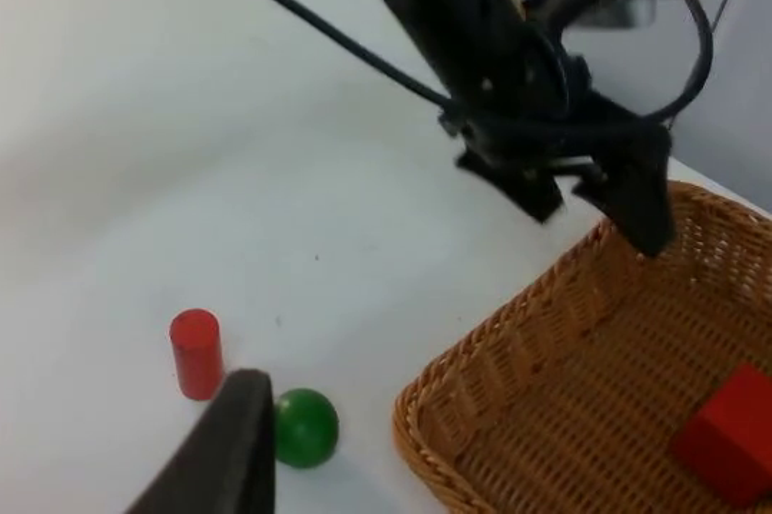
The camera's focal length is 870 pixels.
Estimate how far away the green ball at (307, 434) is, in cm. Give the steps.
True size ≈ 4.2 cm
Edges: (307, 390), (307, 467)
Apparent size = 467 - 390 = 77 px
Distance from the camera = focal length * true size / apparent size = 870 * 4.2 / 77 = 47.5 cm
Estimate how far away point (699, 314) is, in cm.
58.3
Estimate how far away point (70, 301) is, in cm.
59.5
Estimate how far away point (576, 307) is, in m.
0.56
